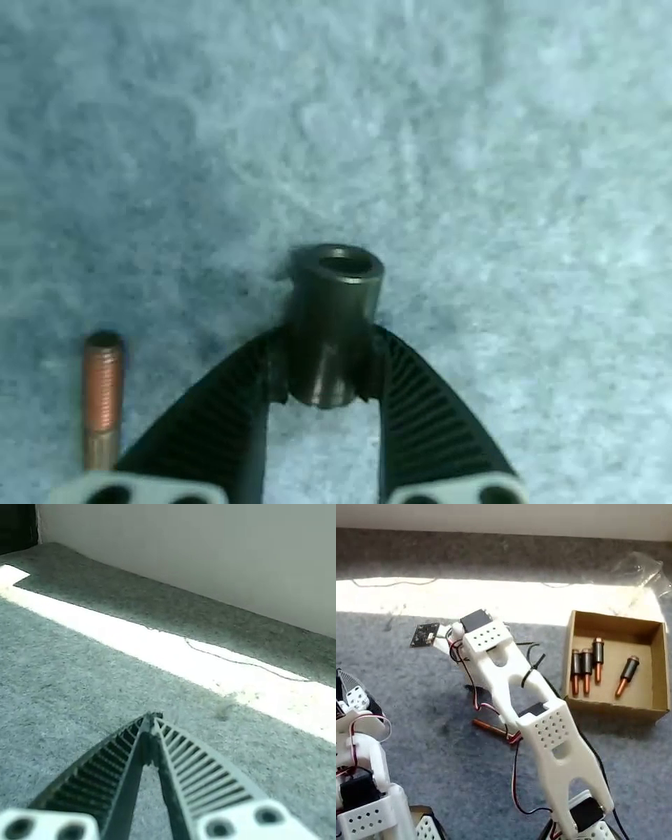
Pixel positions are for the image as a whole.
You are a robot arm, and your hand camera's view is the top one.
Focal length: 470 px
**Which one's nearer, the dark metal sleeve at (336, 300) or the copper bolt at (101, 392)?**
The dark metal sleeve.

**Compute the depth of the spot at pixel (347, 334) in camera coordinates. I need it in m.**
0.104 m.

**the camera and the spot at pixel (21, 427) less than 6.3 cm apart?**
Nope.

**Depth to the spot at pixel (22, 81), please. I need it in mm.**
96 mm.

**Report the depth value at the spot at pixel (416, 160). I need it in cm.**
9.8 cm.

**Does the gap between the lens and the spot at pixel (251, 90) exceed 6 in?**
Nope.

